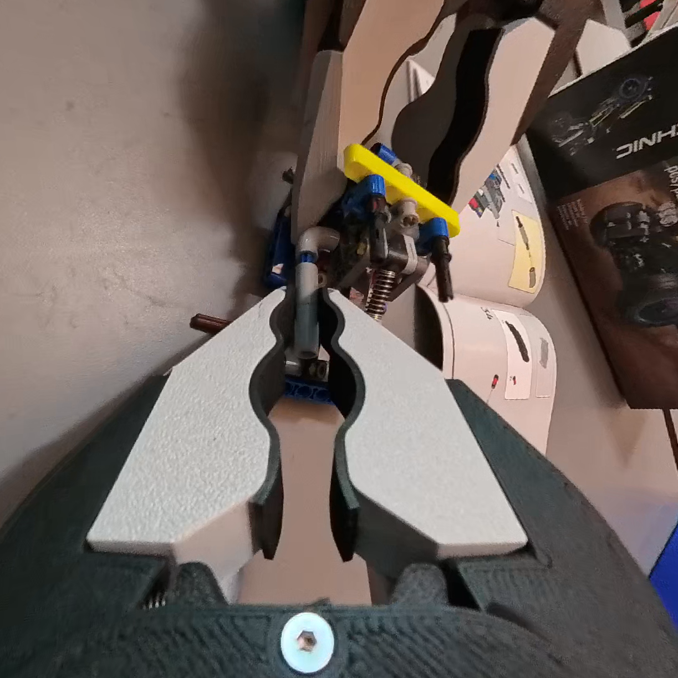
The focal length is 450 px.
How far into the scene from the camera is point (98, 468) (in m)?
0.071

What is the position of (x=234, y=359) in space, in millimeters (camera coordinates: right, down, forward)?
(-24, 4, 98)

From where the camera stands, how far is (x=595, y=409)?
1.189 feet

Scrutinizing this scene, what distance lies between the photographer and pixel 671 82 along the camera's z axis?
0.276 metres

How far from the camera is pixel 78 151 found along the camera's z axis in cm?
14.2

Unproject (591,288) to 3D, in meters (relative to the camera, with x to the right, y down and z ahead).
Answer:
(0.194, -0.040, 0.362)

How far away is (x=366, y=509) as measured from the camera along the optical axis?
7.0cm

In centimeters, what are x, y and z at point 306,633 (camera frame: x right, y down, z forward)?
(-0.4, 3.4, 5.3)

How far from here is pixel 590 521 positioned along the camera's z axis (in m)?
0.070

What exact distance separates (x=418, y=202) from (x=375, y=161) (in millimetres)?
21

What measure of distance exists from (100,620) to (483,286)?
0.831 feet

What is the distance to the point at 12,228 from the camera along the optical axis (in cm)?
12.7

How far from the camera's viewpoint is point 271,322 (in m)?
0.112

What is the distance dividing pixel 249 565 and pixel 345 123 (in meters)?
0.159

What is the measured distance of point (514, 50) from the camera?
6.34 inches
